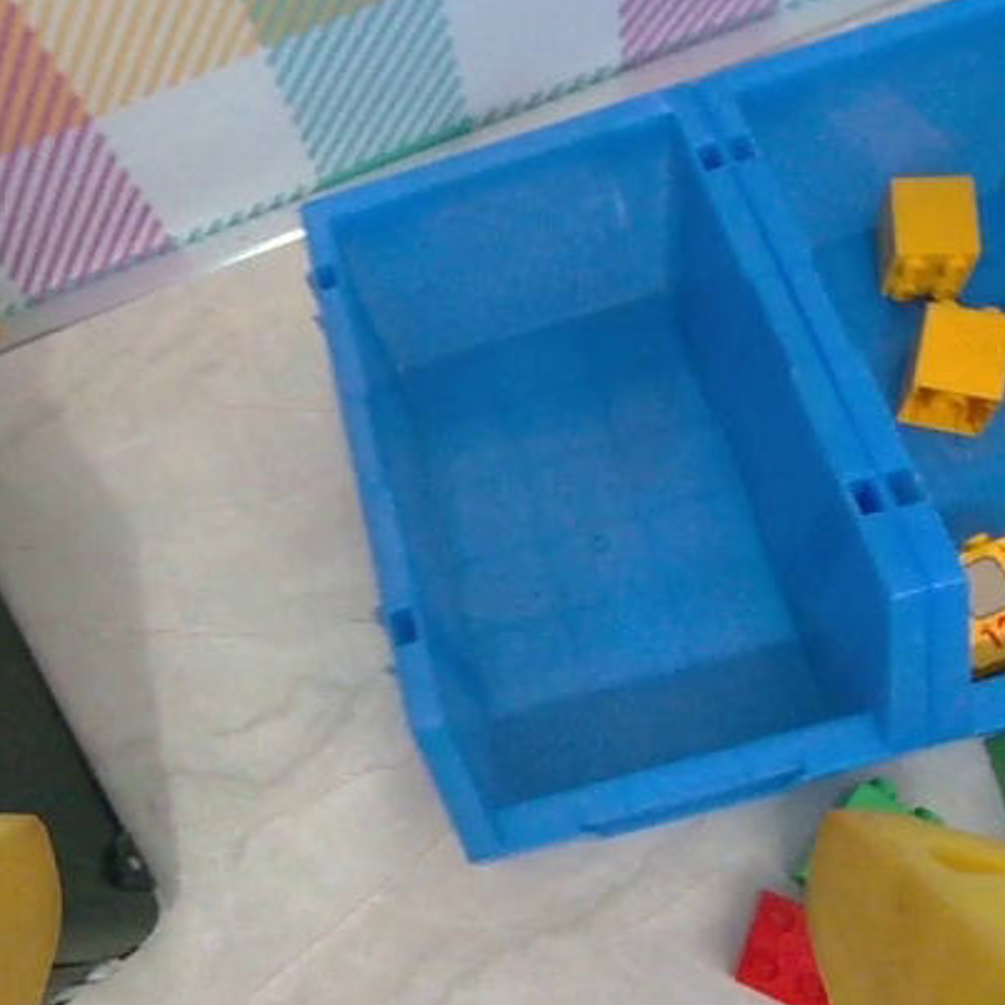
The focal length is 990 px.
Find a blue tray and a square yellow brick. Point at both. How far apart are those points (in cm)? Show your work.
Blue tray: at (666, 536), depth: about 40.6 cm
Square yellow brick: at (931, 218), depth: about 40.3 cm
Offset in the image plane: about 17.1 cm
Depth offset = 40.6 - 40.3 = 0.3 cm
Total distance = sqrt(offset in the image plane^2 + depth offset^2) = sqrt(17.1^2 + 0.3^2) = 17.1 cm
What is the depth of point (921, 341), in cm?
38.4
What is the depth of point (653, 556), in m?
0.404
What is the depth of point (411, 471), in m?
0.389
